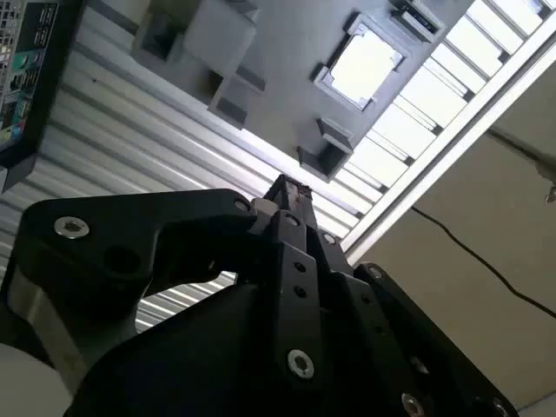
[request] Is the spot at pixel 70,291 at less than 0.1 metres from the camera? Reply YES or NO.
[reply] YES
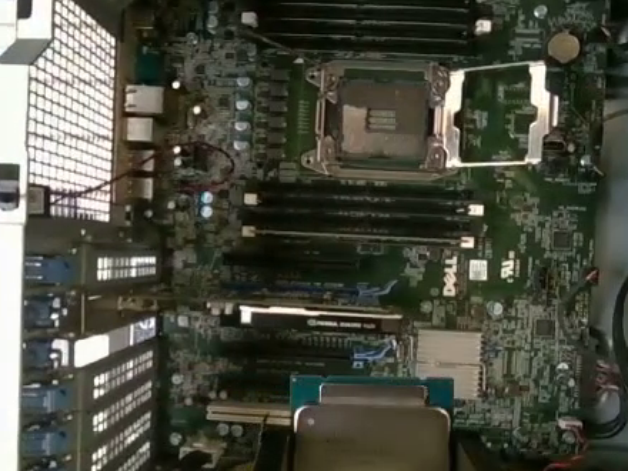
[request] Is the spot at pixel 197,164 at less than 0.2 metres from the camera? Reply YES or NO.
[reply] NO
